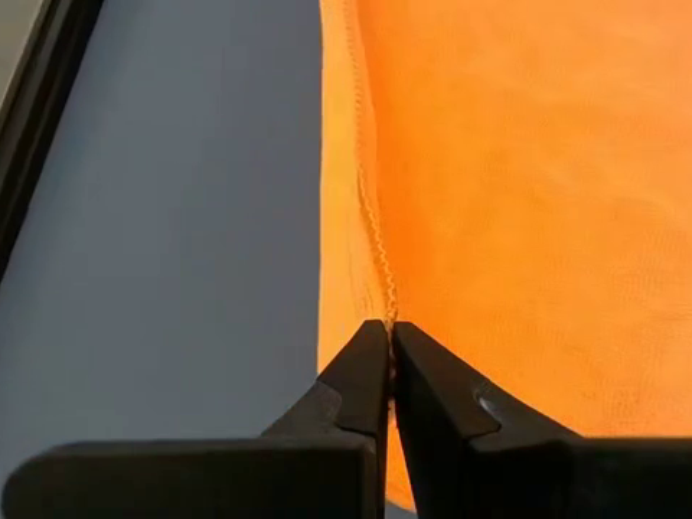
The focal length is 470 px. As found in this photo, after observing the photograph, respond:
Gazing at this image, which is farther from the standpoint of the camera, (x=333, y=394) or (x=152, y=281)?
(x=152, y=281)

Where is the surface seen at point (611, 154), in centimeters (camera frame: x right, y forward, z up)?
(11.7, 20.4, 4.6)

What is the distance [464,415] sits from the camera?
0.06 meters

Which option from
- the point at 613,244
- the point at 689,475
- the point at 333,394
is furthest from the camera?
the point at 613,244

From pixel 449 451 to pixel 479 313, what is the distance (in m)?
0.14

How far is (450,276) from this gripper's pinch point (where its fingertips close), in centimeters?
9.9

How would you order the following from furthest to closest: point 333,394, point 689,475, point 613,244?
point 613,244, point 333,394, point 689,475

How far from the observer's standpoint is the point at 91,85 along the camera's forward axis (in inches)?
11.59

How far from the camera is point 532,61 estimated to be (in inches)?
8.48

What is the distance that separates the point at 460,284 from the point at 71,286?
0.706ft

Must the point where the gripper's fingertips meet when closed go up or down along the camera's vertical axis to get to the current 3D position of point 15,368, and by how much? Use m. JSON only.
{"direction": "down", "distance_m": 0.041}

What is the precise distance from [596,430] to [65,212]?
0.30 meters

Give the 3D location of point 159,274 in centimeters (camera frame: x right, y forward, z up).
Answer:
(-10.3, 25.5, -0.8)

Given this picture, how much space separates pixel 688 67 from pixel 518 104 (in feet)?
0.25

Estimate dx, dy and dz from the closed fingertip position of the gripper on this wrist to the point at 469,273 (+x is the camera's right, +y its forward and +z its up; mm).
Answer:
(43, 92, 14)

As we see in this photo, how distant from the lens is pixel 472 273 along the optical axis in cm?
20.1

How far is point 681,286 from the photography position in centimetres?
19.2

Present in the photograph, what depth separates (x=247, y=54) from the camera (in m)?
0.28

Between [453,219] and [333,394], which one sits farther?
[453,219]

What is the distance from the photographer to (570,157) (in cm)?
20.6

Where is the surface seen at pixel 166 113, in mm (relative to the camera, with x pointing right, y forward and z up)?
(-108, 279, 88)

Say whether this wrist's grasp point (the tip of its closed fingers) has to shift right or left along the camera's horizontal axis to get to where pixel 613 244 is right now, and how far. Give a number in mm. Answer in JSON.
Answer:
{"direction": "right", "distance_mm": 104}

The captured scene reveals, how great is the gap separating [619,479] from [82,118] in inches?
13.06

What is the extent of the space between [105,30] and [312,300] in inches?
9.03

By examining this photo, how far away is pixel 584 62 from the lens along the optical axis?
0.698 ft

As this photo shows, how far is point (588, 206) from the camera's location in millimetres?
201

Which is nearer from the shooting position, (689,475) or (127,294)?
(689,475)
